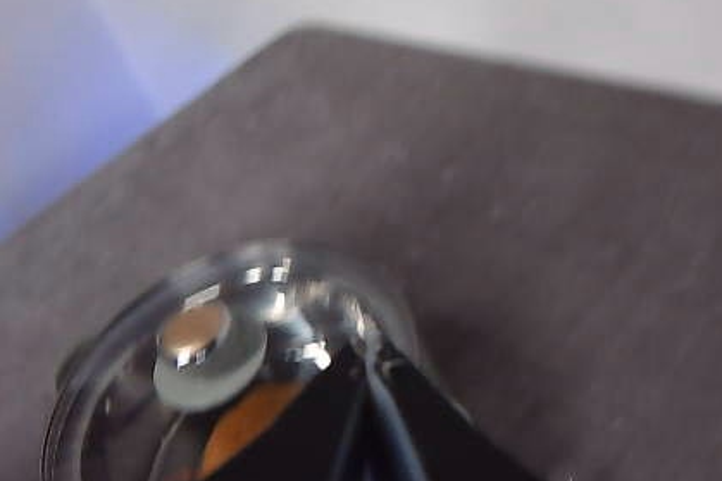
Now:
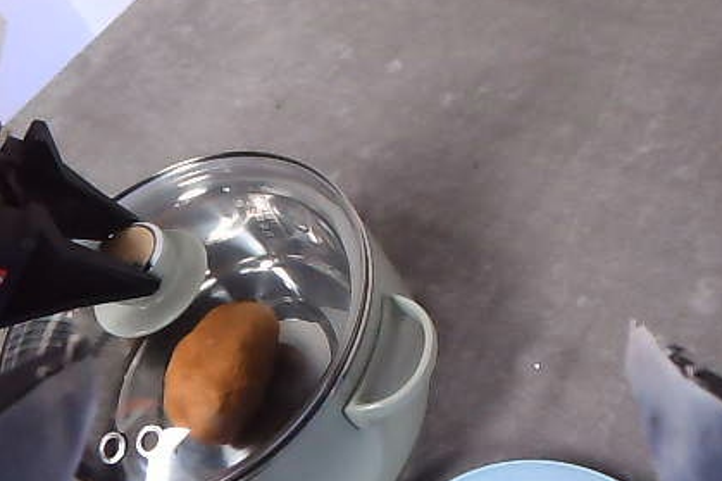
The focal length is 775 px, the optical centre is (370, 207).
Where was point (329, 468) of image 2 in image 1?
out of view
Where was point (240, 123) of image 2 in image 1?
[294, 212]
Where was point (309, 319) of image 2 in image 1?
hidden
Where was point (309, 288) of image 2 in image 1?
hidden
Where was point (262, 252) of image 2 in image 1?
[311, 335]
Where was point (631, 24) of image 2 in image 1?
[680, 162]
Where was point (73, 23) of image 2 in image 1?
[136, 102]
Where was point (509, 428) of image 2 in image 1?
out of view
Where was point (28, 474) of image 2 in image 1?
on the gripper
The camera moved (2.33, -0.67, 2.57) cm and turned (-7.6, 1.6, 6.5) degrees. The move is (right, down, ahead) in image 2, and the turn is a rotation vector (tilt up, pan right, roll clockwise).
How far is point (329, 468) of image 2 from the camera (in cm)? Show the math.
Match in image 1: out of view, so can't triangulate
Depth ≈ 41.4 cm
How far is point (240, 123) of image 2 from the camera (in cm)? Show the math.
Match in image 1: (294, 212)
Lens distortion: small
With the camera's turn undone = (294, 212) rotated by (7.6, -1.6, -6.5) degrees = (267, 119)
Parallax in x = 267 - 240 = 27 px
Pixels from centre = 267 - 370 = -103 px
Depth = (focal length · move right - pixels from centre · move ahead) / parallax = (775 · 2.33 - (-103) · 2.57) / 27 = (1805.75 - (-264.71)) / 27 = 2070.46 / 27 = 76.7 cm
